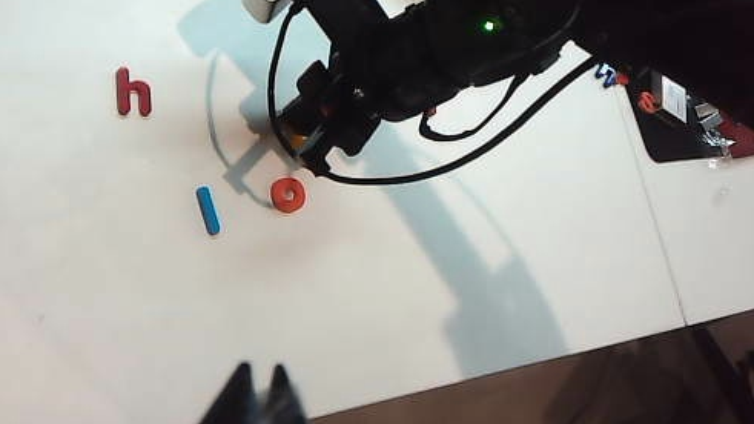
> Is the blue bar seen at <203, 194> right of the gripper or left of it?
left
> With 0.2 meters more along my pointing direction, would I still be short of the blue bar seen at <203, 194>? Answer yes or no.
yes
